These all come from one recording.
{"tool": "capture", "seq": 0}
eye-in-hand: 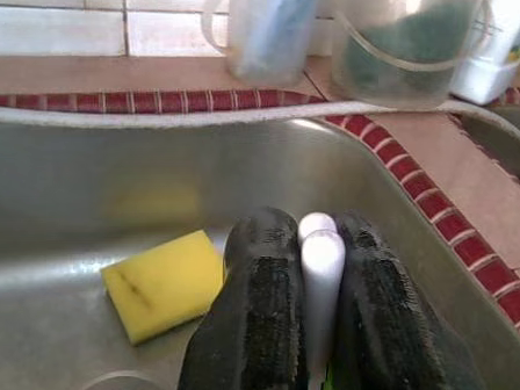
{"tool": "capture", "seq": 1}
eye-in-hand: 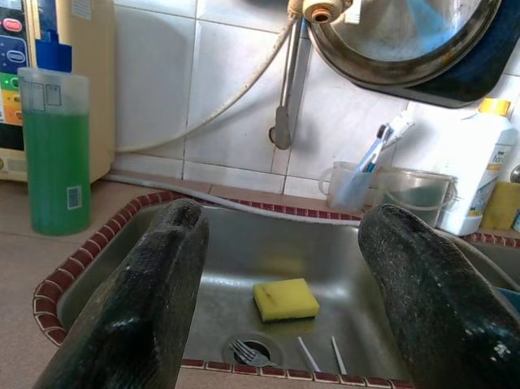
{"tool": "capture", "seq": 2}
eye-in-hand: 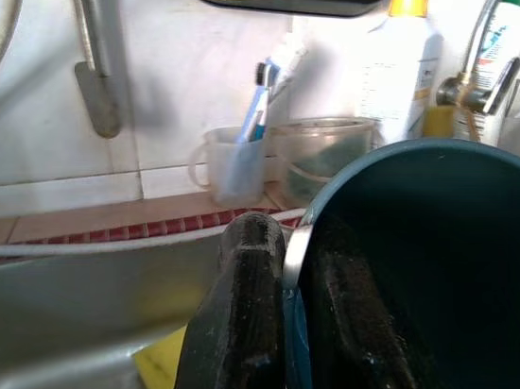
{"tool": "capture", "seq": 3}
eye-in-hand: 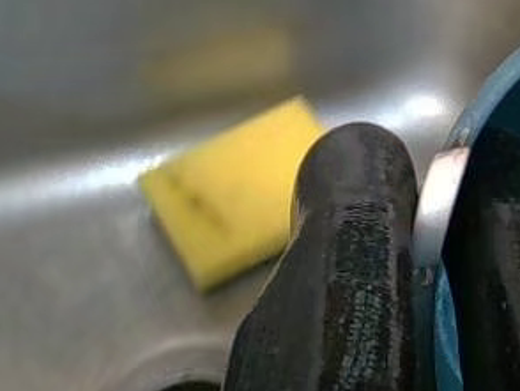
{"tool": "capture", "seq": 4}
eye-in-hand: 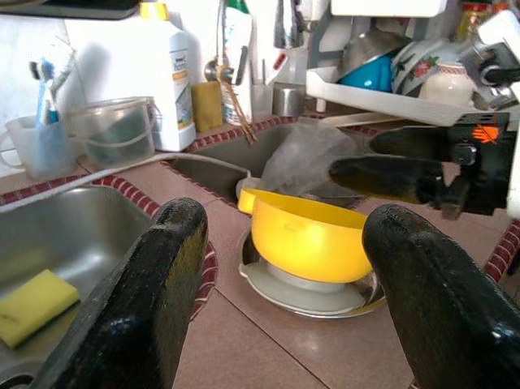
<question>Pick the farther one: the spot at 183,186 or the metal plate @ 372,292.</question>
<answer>the spot at 183,186</answer>
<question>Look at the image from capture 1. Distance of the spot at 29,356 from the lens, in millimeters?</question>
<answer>214 millimeters</answer>
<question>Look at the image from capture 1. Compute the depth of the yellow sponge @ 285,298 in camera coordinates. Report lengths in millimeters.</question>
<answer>532 millimeters</answer>
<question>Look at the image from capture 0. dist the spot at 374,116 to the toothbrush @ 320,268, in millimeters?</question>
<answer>308 millimeters</answer>
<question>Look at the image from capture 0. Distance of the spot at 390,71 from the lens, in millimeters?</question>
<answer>340 millimeters</answer>
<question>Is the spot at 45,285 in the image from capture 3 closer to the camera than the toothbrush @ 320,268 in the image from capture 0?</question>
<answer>no</answer>
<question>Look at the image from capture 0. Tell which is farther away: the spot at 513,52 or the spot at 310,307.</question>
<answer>the spot at 513,52</answer>
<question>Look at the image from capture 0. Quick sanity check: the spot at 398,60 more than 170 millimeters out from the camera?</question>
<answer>yes</answer>
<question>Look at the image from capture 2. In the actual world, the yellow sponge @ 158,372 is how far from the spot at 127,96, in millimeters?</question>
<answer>297 millimeters</answer>
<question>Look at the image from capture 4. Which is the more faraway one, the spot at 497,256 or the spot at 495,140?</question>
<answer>the spot at 497,256</answer>
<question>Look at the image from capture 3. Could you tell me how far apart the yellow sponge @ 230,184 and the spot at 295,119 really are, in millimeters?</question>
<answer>50 millimeters</answer>
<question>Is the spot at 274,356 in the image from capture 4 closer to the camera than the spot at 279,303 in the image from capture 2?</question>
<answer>no</answer>
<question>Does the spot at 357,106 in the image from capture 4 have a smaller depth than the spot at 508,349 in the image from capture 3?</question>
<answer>no</answer>
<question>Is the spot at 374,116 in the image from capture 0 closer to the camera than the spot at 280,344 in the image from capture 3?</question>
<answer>no</answer>
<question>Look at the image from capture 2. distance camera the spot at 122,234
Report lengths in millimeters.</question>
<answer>391 millimeters</answer>
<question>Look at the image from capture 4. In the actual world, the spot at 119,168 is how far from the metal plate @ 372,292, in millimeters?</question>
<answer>402 millimeters</answer>
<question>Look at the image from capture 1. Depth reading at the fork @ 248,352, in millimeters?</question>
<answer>457 millimeters</answer>
